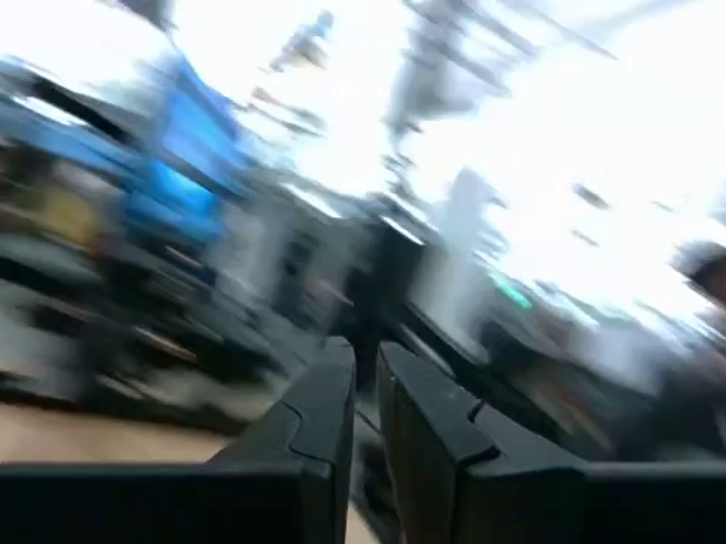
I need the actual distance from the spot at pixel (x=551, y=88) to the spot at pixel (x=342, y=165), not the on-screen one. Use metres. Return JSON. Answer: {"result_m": 1.35}
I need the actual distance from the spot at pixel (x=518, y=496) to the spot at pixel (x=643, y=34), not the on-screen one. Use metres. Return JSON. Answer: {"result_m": 3.63}
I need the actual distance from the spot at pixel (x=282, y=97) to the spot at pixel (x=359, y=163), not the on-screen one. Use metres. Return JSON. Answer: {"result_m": 0.67}
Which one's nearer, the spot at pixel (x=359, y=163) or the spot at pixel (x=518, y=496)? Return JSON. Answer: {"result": "spot at pixel (x=518, y=496)"}
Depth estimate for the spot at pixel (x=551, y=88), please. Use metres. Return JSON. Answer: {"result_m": 3.09}
